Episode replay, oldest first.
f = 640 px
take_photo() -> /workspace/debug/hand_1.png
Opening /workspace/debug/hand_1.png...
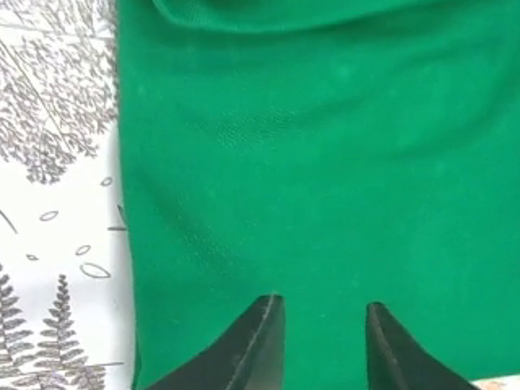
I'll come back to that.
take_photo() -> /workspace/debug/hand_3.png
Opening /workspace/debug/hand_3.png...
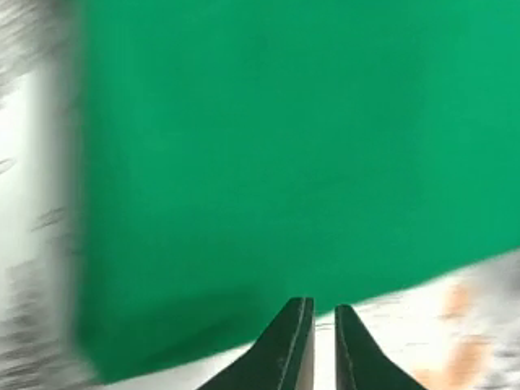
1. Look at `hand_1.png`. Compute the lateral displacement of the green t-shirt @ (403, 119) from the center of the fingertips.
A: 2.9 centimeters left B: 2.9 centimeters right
B
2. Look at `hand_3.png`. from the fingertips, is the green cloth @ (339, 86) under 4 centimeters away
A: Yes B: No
B
